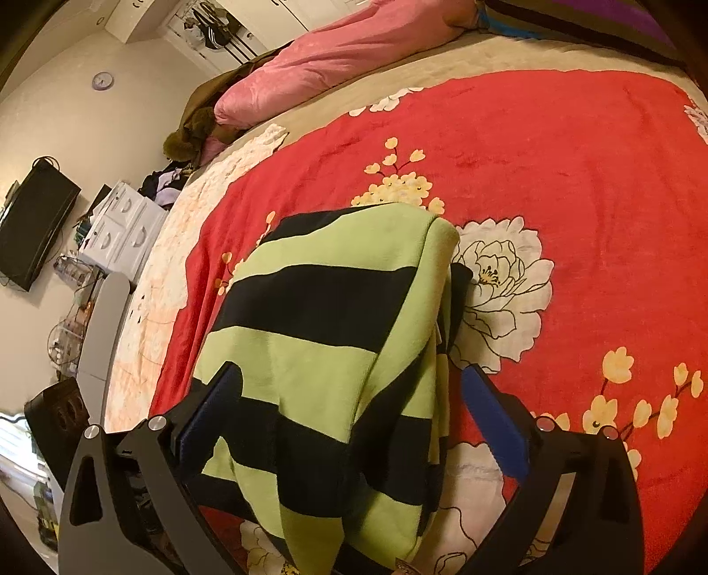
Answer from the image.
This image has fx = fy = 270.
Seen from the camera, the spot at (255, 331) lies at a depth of 15 centimeters.
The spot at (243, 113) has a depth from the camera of 69 centimeters.
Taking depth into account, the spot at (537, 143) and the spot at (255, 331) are 27 centimeters apart.
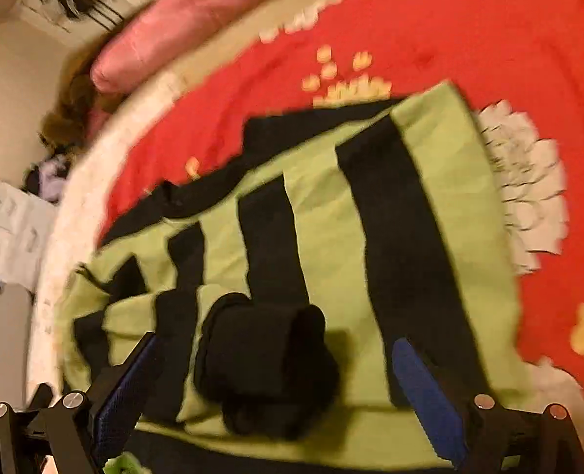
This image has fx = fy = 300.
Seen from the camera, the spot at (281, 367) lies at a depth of 12 centimeters.
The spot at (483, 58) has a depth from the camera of 16 centimeters.
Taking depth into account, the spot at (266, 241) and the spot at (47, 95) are 291 centimeters apart.
